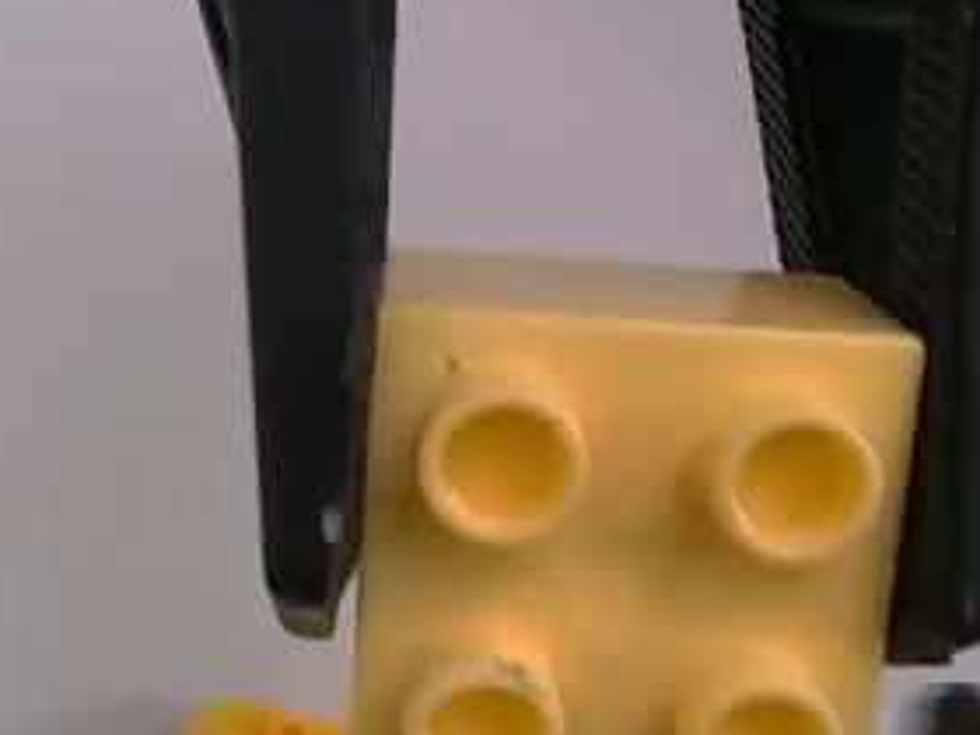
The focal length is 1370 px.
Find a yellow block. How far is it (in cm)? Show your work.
Position in the image: (642, 596)
Edge pixels: (358, 572), (888, 614)
Apparent size = sqrt((888 - 358)**2 + (614 - 572)**2) = 532 px
True size ~ 3.2 cm
Distance from the camera = focal length * true size / apparent size = 1370 * 3.2 / 532 = 8.2 cm
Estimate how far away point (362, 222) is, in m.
0.077
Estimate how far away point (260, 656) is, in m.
0.294
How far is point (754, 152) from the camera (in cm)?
42.9
